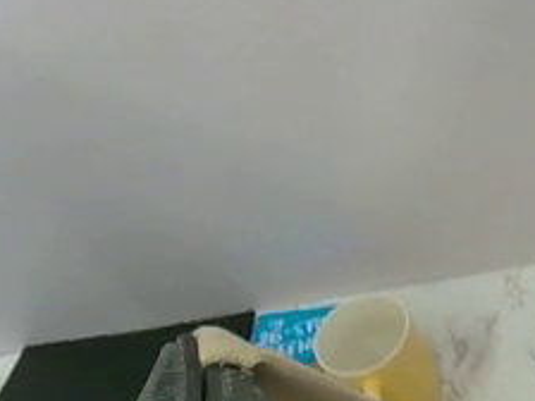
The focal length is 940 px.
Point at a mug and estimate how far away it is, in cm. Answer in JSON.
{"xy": [373, 352], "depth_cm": 76.0}
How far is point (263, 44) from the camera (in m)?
0.717
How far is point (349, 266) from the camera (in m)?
0.882
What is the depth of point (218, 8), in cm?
70.2
